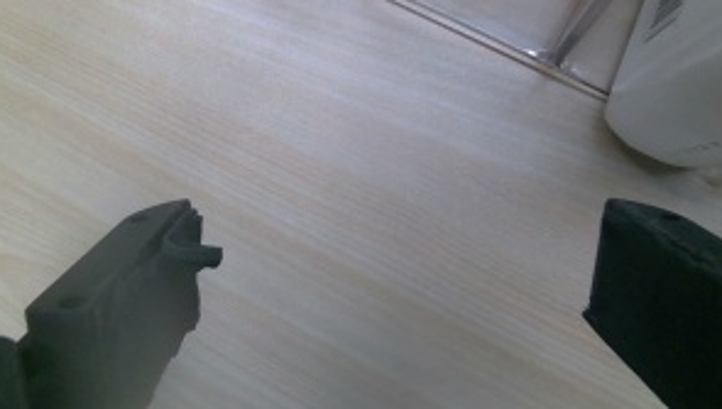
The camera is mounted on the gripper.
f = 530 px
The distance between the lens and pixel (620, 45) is 17.6 cm.
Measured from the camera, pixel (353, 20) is 19.1 cm away.
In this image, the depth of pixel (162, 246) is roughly 8.1 cm.
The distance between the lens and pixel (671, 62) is 13.0 cm.
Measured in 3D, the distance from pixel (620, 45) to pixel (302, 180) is 11.6 cm.
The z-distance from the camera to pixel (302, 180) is 19.3 cm.
